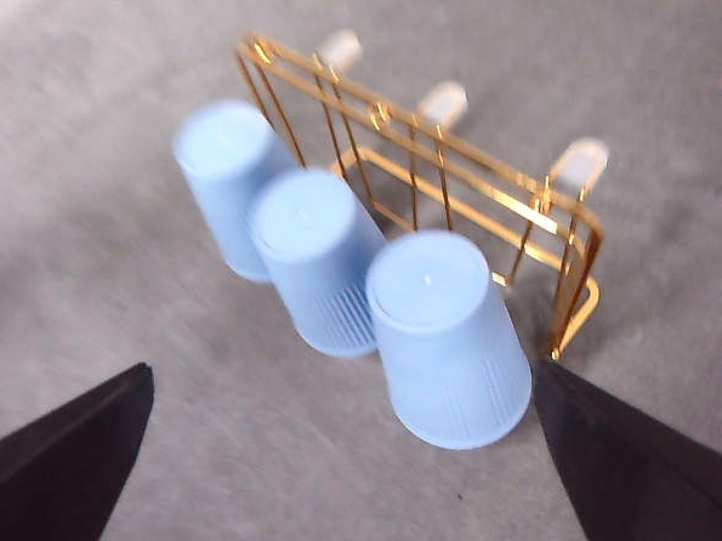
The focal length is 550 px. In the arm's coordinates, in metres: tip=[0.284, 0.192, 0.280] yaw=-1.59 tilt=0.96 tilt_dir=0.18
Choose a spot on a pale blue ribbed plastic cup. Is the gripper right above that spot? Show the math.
Pale blue ribbed plastic cup: pixel (456, 368)
Going straight down, the gripper lands at: (455, 516)
Offset right in the image ~ 0.017 m
Offset up in the image ~ 0.048 m
Image right, in the arm's axes = (cos(yaw), sin(yaw)) = (cos(-1.59), sin(-1.59)) = (-0.019, -1.000)
Image up, in the arm's axes = (-sin(yaw), cos(yaw)) = (1.000, -0.019)
Move = offset right * image right + offset up * image up = 0.017 * (-0.019, -1.000) + 0.048 * (1.000, -0.019) = (0.048, -0.018) m
Target = tip + move = (0.284, 0.192) + (0.048, -0.018) = (0.332, 0.174) m
Distance to move = sqrt(0.048**2 + (-0.018)**2) = 0.051 m
Lined up (within 0.02 m)? 0.051 >= 0.02, so no
